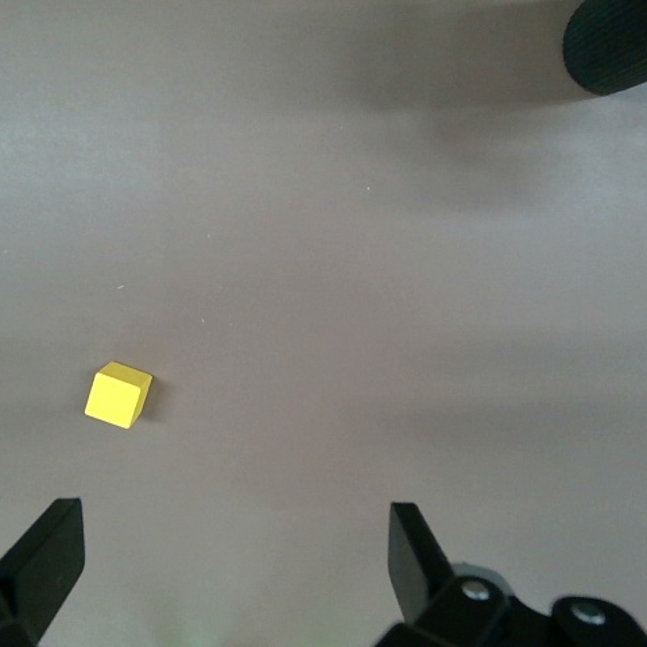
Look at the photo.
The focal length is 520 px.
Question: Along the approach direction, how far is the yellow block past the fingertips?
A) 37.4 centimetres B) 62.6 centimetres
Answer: A

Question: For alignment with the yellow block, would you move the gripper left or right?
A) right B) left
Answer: B

